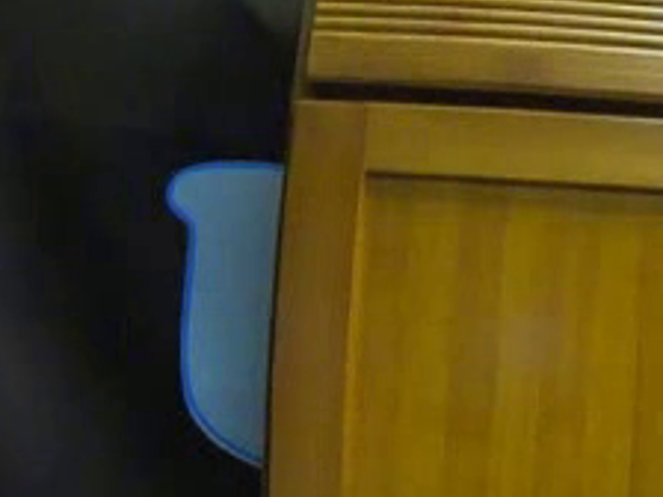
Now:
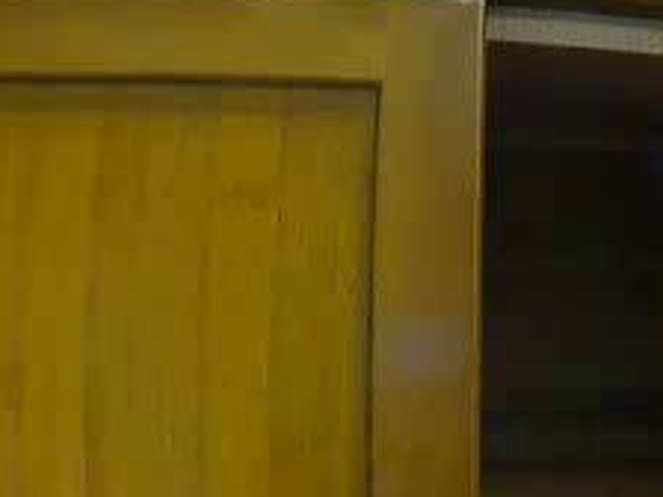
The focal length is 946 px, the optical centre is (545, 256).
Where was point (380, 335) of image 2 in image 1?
out of view
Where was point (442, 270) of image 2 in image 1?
out of view
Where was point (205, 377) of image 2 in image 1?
out of view
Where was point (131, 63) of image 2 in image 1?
out of view
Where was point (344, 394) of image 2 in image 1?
out of view
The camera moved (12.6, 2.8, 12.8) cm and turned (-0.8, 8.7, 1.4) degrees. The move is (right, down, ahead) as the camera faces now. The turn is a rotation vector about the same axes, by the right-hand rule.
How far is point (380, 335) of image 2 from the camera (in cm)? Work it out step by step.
In image 1: out of view, so can't triangulate
Depth ≈ 29.1 cm
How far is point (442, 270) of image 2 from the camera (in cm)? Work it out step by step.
In image 1: out of view, so can't triangulate
Depth ≈ 29.6 cm
